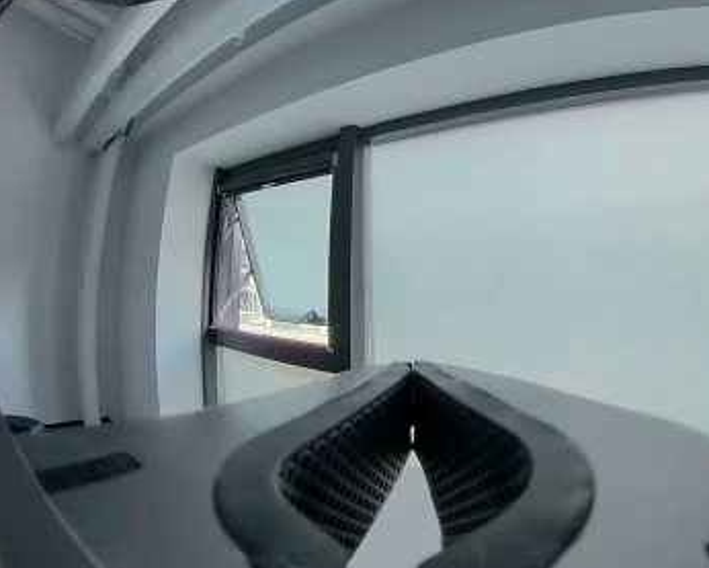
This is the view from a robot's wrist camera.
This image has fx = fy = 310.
distance camera to pixel (507, 58):
585 mm
camera-nearest of pixel (484, 146) and pixel (638, 259):
pixel (638, 259)
pixel (201, 144) depth estimate:
1266 mm
